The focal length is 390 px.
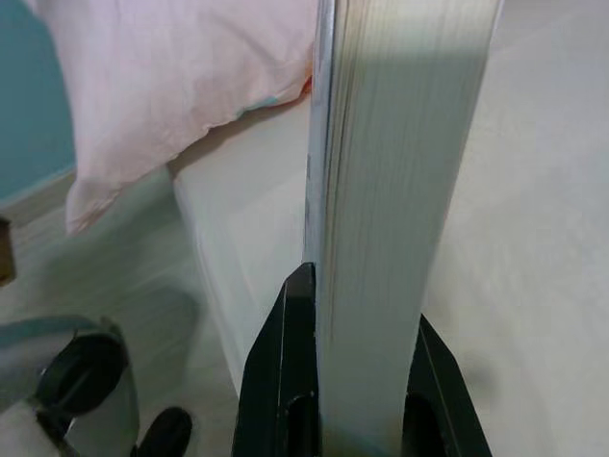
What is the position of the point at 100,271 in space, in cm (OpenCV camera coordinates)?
(-45.1, 9.6, 86.9)

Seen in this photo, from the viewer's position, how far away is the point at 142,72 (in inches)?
10.20

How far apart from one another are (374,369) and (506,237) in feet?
0.609

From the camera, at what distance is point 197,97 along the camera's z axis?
277 millimetres

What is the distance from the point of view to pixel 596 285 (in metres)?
0.191

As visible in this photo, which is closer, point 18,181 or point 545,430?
point 545,430

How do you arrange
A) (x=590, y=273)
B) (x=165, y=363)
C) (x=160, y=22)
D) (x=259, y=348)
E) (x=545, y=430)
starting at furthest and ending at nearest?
1. (x=165, y=363)
2. (x=160, y=22)
3. (x=590, y=273)
4. (x=545, y=430)
5. (x=259, y=348)

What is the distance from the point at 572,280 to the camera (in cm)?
19.4

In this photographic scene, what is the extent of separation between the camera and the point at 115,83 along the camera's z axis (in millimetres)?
259

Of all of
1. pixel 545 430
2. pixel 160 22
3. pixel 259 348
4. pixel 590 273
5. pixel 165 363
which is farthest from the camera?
pixel 165 363

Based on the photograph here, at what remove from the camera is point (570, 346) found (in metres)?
0.178

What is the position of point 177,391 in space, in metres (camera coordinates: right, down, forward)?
(-0.258, 0.329, 0.799)

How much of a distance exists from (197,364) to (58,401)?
448 mm

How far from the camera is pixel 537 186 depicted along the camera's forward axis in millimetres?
228

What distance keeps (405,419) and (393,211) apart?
0.128 feet

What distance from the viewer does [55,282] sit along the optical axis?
2.838 ft

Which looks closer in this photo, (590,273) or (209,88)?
(590,273)

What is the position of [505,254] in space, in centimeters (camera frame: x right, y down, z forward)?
(10.7, 1.4, 21.0)

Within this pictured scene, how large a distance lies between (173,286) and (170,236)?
11.2cm

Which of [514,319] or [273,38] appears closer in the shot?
[514,319]

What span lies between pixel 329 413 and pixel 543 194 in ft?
0.707

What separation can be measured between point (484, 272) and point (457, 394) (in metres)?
0.155

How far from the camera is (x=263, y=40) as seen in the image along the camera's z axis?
0.883 feet
